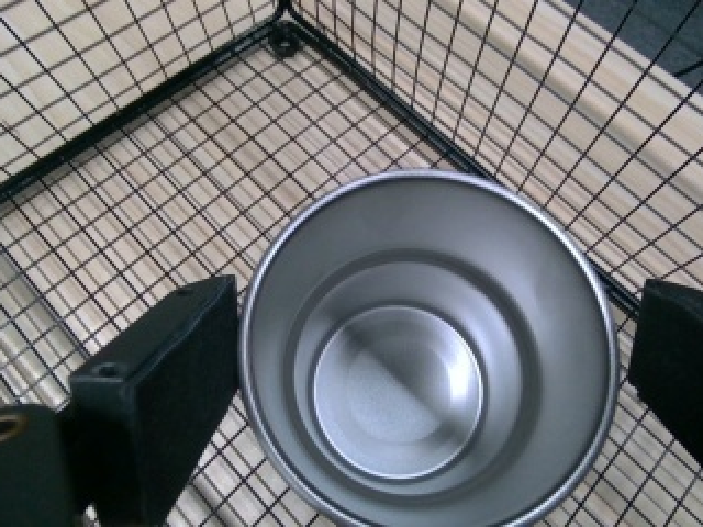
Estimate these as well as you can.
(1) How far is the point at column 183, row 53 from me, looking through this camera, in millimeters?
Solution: 227
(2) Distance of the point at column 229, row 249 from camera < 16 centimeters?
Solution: No
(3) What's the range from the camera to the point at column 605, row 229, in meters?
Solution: 0.207
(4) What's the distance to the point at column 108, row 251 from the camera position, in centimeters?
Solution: 20.4
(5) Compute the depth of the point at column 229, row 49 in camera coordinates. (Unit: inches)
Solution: 9.4
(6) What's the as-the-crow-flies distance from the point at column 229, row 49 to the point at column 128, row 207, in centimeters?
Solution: 9.3
